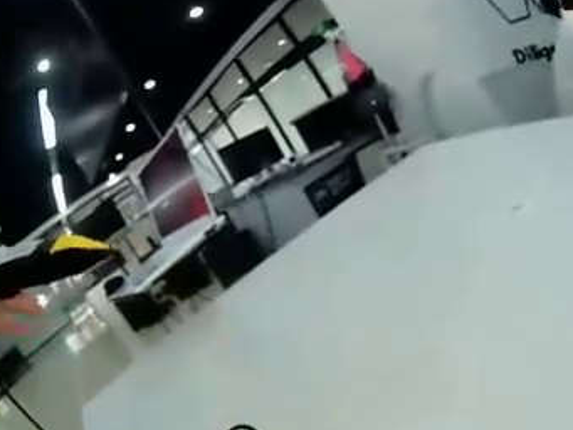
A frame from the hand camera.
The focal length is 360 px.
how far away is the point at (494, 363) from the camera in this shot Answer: 0.206 m.
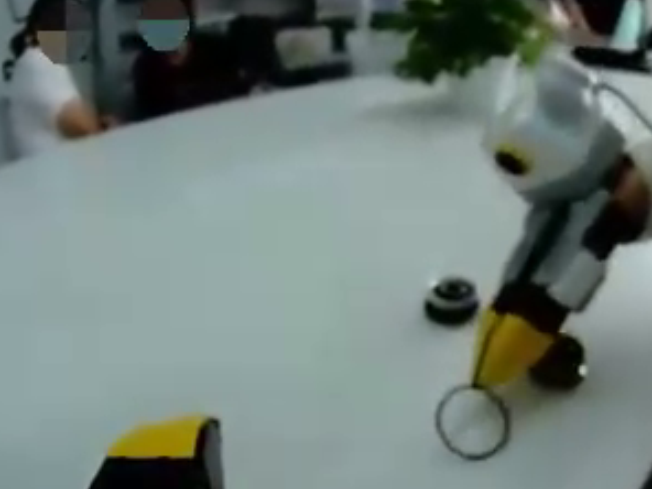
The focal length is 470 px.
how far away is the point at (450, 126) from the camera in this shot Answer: 0.834 m.
